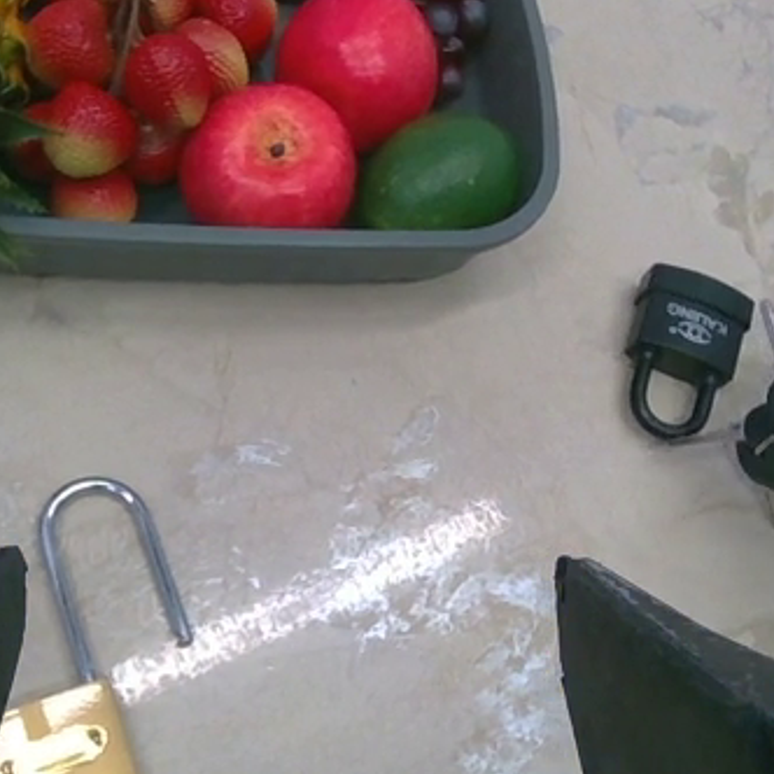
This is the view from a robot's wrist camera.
Which direction, right or left, would a robot push the black padlock near (691, 322) to get it to the brass padlock near (59, 761)?
Answer: left
With an aperture of 2 cm, is the gripper too narrow for the black padlock near (691, 322)?
Answer: yes
In the image, should the brass padlock near (59, 761) move up or down to reach the black padlock near (691, 322)?
Answer: up
